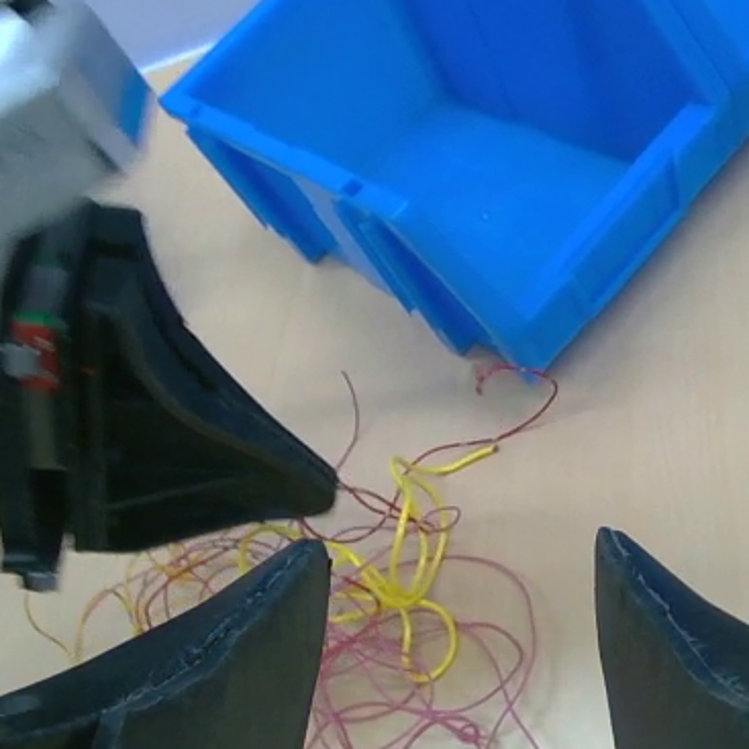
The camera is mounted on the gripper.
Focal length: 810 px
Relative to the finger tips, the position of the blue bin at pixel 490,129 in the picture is higher.
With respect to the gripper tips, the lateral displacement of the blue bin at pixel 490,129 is 9 mm to the right.
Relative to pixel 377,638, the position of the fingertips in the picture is higher.
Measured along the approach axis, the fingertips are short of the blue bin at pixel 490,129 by 370 mm.
